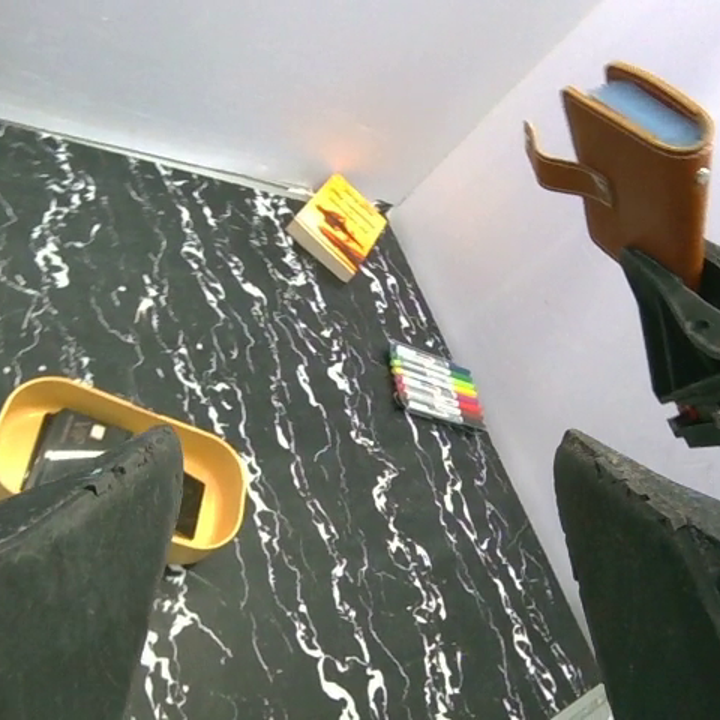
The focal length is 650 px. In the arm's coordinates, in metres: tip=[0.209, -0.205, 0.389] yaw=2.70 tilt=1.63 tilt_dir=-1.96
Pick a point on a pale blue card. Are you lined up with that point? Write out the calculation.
Pale blue card: pixel (653, 114)
Where the gripper would land if lowered straight down: left of the image
Offset right in the image: about 0.088 m
Offset up in the image: about 0.165 m
Image right, in the arm's axes = (cos(yaw), sin(yaw)) = (cos(2.70), sin(2.70)) = (-0.904, 0.427)
Image up, in the arm's axes = (-sin(yaw), cos(yaw)) = (-0.427, -0.904)
Move = offset right * image right + offset up * image up = 0.088 * (-0.904, 0.427) + 0.165 * (-0.427, -0.904) = (-0.150, -0.112) m
Target = tip + move = (0.209, -0.205) + (-0.150, -0.112) = (0.059, -0.317) m
Length of the move = sqrt((-0.150)^2 + (-0.112)^2) = 0.187 m
Lined up (within 0.02 m)? 0.187 >= 0.02, so no
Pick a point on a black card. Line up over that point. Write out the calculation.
Black card: pixel (74, 447)
Where the gripper would land if lowered straight down: left of the image
Offset right in the image: about -0.006 m (as if seen from straight overhead; perspective puts the point's pixel right of the landing spot)
Offset up in the image: about 0.197 m
Image right, in the arm's axes = (cos(yaw), sin(yaw)) = (cos(2.70), sin(2.70)) = (-0.904, 0.427)
Image up, in the arm's axes = (-sin(yaw), cos(yaw)) = (-0.427, -0.904)
Move = offset right * image right + offset up * image up = -0.006 * (-0.904, 0.427) + 0.197 * (-0.427, -0.904) = (-0.079, -0.181) m
Target = tip + move = (0.209, -0.205) + (-0.079, -0.181) = (0.130, -0.386) m
Length of the move = sqrt((-0.079)^2 + (-0.181)^2) = 0.197 m
Lined up to begin with (within 0.02 m)? 0.197 >= 0.02, so no
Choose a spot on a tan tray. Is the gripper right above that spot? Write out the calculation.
Tan tray: pixel (209, 503)
Where the gripper would land if lowered straight down: left of the image
Offset right in the image: about 0.114 m
Offset up in the image: about 0.206 m
Image right, in the arm's axes = (cos(yaw), sin(yaw)) = (cos(2.70), sin(2.70)) = (-0.904, 0.427)
Image up, in the arm's axes = (-sin(yaw), cos(yaw)) = (-0.427, -0.904)
Move = offset right * image right + offset up * image up = 0.114 * (-0.904, 0.427) + 0.206 * (-0.427, -0.904) = (-0.191, -0.138) m
Target = tip + move = (0.209, -0.205) + (-0.191, -0.138) = (0.018, -0.343) m
Length of the move = sqrt((-0.191)^2 + (-0.138)^2) = 0.236 m
Lined up (within 0.02 m)? 0.236 >= 0.02, so no
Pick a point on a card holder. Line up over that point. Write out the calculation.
Card holder: pixel (641, 173)
Where the gripper would land if lowered straight down: left of the image
Offset right in the image: about 0.100 m
Offset up in the image: about 0.156 m
Image right, in the arm's axes = (cos(yaw), sin(yaw)) = (cos(2.70), sin(2.70)) = (-0.904, 0.427)
Image up, in the arm's axes = (-sin(yaw), cos(yaw)) = (-0.427, -0.904)
Move = offset right * image right + offset up * image up = 0.100 * (-0.904, 0.427) + 0.156 * (-0.427, -0.904) = (-0.157, -0.098) m
Target = tip + move = (0.209, -0.205) + (-0.157, -0.098) = (0.052, -0.303) m
Length of the move = sqrt((-0.157)^2 + (-0.098)^2) = 0.185 m
Lined up to begin with (within 0.02 m)? 0.185 >= 0.02, so no
